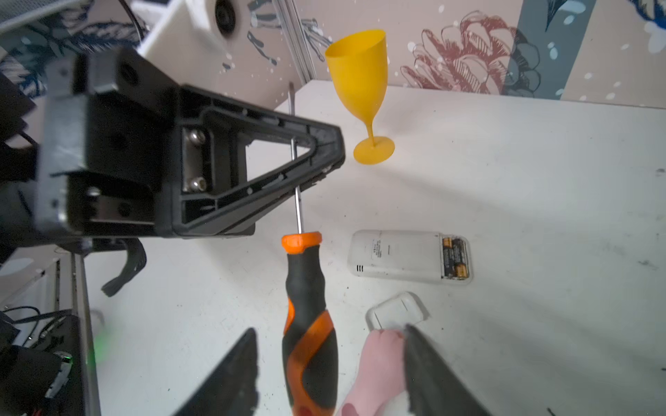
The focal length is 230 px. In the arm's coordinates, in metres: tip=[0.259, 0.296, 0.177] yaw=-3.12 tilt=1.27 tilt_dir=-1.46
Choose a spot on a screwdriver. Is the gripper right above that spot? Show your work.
Screwdriver: pixel (309, 306)
Spot straight below the gripper: (336, 347)
Offset right in the image ≈ -0.009 m
Offset up in the image ≈ 0.012 m
Image right, in the arm's axes = (cos(yaw), sin(yaw)) = (cos(-3.12), sin(-3.12)) = (-1.000, -0.022)
Image up, in the arm's axes = (-sin(yaw), cos(yaw)) = (0.022, -1.000)
Move = offset right × image right + offset up × image up = -0.009 × (-1.000, -0.022) + 0.012 × (0.022, -1.000) = (0.009, -0.012) m
Target = tip + move = (0.259, 0.296) + (0.009, -0.012) = (0.268, 0.284) m
Length of the move = √(0.009² + (-0.012)²) = 0.015 m
Lined up (within 0.02 m)? 0.015 < 0.02, so yes
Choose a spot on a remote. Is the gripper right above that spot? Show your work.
Remote: pixel (393, 257)
Spot straight below the gripper: (336, 347)
Offset right in the image ≈ 0.036 m
Offset up in the image ≈ 0.118 m
Image right, in the arm's axes = (cos(yaw), sin(yaw)) = (cos(-3.12), sin(-3.12)) = (-1.000, -0.022)
Image up, in the arm's axes = (-sin(yaw), cos(yaw)) = (0.022, -1.000)
Move = offset right × image right + offset up × image up = 0.036 × (-1.000, -0.022) + 0.118 × (0.022, -1.000) = (-0.033, -0.119) m
Target = tip + move = (0.259, 0.296) + (-0.033, -0.119) = (0.226, 0.177) m
Length of the move = √((-0.033)² + (-0.119)²) = 0.123 m
Lined up (within 0.02 m)? 0.123 ≥ 0.02, so no
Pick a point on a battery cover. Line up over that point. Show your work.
Battery cover: pixel (396, 311)
Spot straight below the gripper: (336, 347)
Offset right in the image ≈ 0.028 m
Offset up in the image ≈ 0.068 m
Image right, in the arm's axes = (cos(yaw), sin(yaw)) = (cos(-3.12), sin(-3.12)) = (-1.000, -0.022)
Image up, in the arm's axes = (-sin(yaw), cos(yaw)) = (0.022, -1.000)
Move = offset right × image right + offset up × image up = 0.028 × (-1.000, -0.022) + 0.068 × (0.022, -1.000) = (-0.027, -0.069) m
Target = tip + move = (0.259, 0.296) + (-0.027, -0.069) = (0.232, 0.227) m
Length of the move = √((-0.027)² + (-0.069)²) = 0.074 m
Lined up before moving (within 0.02 m)? 0.074 ≥ 0.02, so no
